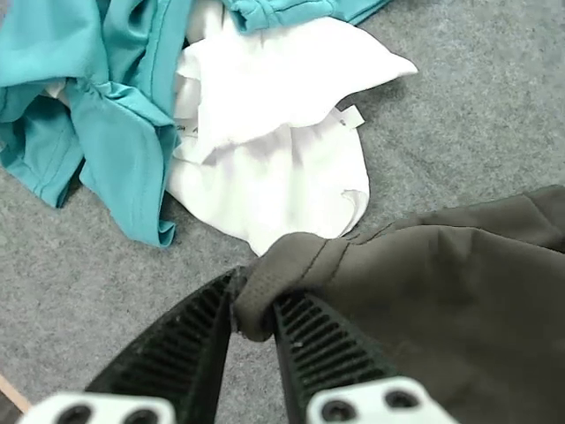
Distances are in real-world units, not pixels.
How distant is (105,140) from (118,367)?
0.189 meters

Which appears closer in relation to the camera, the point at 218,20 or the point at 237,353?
the point at 218,20

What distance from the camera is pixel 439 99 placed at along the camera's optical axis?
0.910 feet

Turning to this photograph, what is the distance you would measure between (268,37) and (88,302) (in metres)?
0.217

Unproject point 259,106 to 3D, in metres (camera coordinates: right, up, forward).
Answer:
(-0.008, 0.060, 0.239)

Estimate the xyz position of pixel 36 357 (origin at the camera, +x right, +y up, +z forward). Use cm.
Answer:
(-16.6, -10.4, 28.1)

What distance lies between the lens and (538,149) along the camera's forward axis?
0.276 m

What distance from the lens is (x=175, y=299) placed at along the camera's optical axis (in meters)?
0.280

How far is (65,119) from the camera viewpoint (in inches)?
10.11

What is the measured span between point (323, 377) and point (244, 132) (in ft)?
0.552

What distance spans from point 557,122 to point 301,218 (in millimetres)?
188

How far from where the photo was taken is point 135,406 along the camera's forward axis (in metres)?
0.071

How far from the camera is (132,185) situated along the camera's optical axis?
25.4cm

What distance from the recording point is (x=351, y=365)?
8.7cm

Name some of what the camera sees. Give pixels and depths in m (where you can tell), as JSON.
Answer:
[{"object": "crumpled white shirt", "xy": [274, 132], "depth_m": 0.247}, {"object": "olive shirt", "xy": [441, 292]}, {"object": "teal shirt", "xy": [98, 98], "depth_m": 0.230}]

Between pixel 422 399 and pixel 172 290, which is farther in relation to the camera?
pixel 172 290

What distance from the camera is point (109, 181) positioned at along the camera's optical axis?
0.830 feet

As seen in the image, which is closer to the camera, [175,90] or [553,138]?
[175,90]
